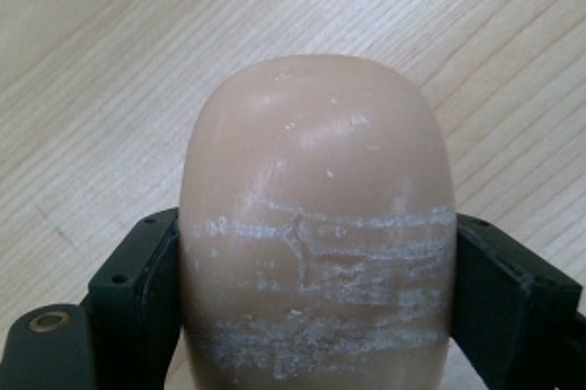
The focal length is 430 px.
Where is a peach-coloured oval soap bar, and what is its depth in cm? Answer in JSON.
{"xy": [317, 217], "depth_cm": 6.9}
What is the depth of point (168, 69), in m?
0.13
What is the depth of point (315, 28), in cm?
13.0
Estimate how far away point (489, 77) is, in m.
0.13
